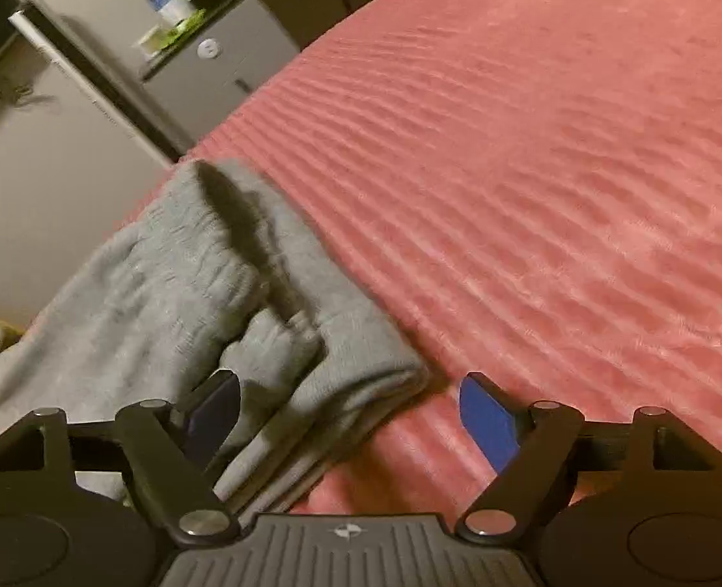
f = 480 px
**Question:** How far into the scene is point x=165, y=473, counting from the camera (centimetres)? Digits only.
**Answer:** 7

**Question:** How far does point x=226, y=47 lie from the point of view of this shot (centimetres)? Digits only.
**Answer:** 119

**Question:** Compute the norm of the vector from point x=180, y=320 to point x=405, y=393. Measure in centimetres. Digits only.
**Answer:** 9

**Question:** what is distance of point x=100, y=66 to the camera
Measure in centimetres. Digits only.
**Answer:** 122

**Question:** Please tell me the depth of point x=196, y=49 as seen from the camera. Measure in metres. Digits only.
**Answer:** 1.17

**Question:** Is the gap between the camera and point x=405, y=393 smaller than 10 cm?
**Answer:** no

